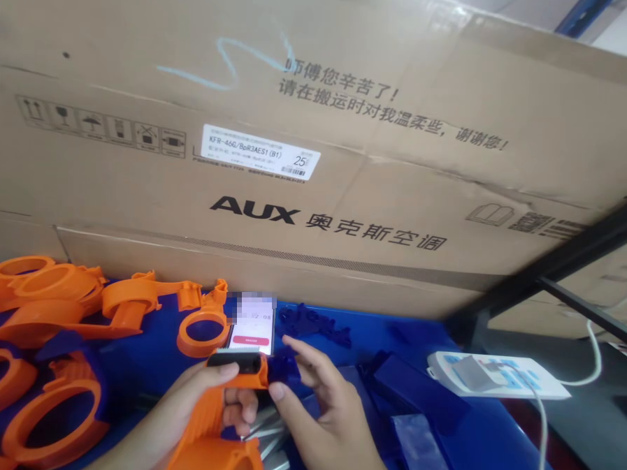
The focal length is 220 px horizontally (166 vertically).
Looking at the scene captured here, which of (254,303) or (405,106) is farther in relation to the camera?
(254,303)

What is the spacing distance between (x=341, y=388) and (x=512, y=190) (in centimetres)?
39.3

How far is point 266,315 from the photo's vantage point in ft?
1.410

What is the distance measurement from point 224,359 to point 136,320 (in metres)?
0.223

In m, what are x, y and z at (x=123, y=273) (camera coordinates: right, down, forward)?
(-0.393, 0.108, 0.411)

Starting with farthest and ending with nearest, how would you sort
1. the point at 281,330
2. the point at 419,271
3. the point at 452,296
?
the point at 452,296, the point at 419,271, the point at 281,330

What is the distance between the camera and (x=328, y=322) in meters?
0.460

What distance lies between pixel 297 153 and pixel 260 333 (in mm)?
393

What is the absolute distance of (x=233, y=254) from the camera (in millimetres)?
383

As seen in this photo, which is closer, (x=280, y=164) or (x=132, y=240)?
(x=280, y=164)

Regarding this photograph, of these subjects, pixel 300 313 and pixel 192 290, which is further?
pixel 300 313

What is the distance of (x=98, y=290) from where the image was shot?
33.1 centimetres

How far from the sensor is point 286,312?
455mm

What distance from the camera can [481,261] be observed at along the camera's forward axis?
45.6 cm

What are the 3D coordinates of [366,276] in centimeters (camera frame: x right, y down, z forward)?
(9.8, 10.4, 45.6)

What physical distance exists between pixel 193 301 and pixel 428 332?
0.508 meters

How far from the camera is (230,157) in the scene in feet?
0.868

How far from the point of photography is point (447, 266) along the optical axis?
0.458 metres

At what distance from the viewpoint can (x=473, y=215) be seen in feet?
1.240

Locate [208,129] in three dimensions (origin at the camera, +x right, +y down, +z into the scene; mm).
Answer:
(-123, -163, 240)

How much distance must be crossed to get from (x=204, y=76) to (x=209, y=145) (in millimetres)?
86

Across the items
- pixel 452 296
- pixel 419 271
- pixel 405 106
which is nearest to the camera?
pixel 405 106

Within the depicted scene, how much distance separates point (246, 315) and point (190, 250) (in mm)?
196
